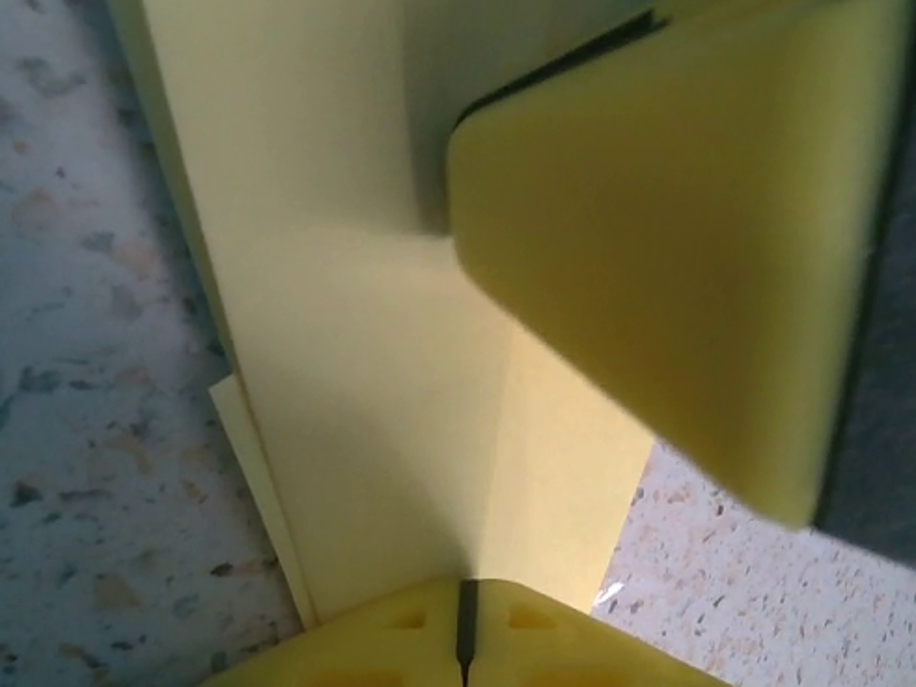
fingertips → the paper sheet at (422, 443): 27 millimeters.
